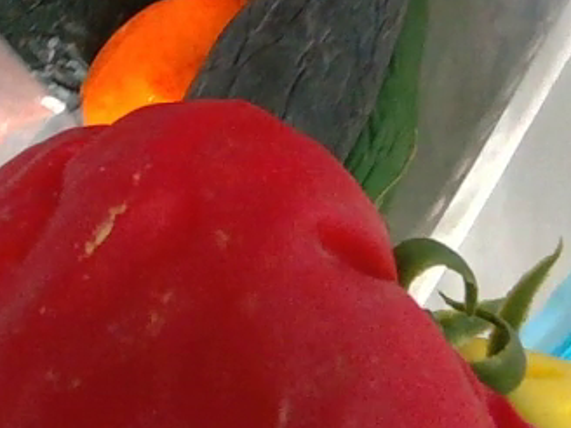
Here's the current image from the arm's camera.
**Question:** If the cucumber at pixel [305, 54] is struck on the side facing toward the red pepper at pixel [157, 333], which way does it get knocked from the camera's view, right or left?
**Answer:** right

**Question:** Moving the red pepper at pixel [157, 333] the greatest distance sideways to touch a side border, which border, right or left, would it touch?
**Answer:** right

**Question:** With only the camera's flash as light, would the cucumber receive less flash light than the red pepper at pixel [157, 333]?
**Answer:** yes

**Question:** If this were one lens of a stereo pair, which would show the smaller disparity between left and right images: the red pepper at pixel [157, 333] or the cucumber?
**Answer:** the cucumber

